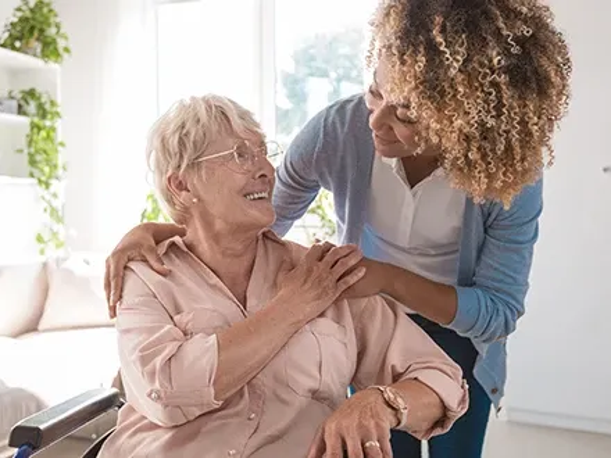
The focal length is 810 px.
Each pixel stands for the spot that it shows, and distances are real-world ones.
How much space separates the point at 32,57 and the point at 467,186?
412cm

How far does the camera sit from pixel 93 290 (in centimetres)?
389

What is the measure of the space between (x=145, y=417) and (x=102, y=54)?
4.14 meters

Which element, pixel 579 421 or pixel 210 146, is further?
pixel 579 421

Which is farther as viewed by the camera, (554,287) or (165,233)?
(554,287)

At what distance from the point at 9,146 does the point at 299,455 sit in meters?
4.30

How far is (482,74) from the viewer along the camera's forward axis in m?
1.13

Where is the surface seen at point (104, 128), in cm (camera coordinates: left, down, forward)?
(127, -64, 510)

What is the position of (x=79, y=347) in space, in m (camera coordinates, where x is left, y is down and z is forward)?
(0.94, 0.50, 3.36)

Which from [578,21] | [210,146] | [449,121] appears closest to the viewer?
[449,121]

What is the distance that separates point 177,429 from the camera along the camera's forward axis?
1266mm

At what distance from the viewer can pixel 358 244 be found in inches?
63.1

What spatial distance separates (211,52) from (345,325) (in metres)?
3.93

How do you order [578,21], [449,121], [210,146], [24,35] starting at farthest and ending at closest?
[24,35]
[578,21]
[210,146]
[449,121]

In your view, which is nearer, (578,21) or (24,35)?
(578,21)

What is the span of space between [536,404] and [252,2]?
9.17 feet

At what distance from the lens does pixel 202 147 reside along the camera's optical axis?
1366mm

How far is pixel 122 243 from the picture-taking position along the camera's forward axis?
140 cm

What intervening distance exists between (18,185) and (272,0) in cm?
189

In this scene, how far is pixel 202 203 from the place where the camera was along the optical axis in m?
1.40

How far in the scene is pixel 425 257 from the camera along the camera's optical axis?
1.59 meters

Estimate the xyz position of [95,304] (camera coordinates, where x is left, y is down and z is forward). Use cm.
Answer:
(101, 36, 387)

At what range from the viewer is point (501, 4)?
1.19m
